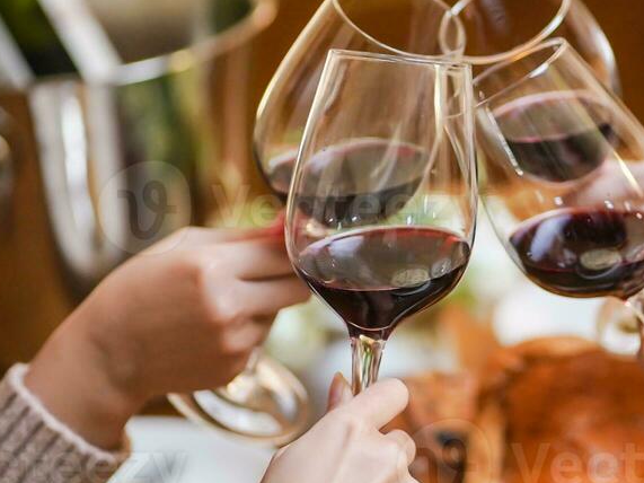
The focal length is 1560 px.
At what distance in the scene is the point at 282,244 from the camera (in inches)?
39.1

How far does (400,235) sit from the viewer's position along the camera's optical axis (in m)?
0.88

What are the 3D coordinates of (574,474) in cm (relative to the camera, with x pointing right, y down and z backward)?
(17, 16, -103)

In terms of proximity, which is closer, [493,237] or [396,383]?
[396,383]

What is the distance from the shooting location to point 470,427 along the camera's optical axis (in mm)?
1108

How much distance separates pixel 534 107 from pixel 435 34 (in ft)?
0.57

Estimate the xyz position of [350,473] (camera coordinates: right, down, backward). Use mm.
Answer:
(14, 115, -775)

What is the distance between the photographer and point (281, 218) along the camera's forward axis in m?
1.00

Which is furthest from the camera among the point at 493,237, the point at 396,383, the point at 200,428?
the point at 493,237

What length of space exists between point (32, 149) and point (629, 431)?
0.58 m

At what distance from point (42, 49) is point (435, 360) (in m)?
0.59

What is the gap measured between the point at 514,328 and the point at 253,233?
423 mm

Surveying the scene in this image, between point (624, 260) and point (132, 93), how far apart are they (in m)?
0.56

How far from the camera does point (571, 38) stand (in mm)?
1033

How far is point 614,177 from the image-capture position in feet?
3.06

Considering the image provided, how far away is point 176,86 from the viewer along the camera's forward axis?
1373mm

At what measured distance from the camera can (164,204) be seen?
1.47m

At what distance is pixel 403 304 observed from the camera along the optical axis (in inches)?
34.4

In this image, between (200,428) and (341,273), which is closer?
(341,273)

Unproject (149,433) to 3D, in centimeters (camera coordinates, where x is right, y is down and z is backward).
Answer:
(-14, 16, -129)

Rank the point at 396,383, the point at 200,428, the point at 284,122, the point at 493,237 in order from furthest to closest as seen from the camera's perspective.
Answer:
the point at 493,237, the point at 200,428, the point at 284,122, the point at 396,383

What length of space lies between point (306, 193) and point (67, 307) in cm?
61
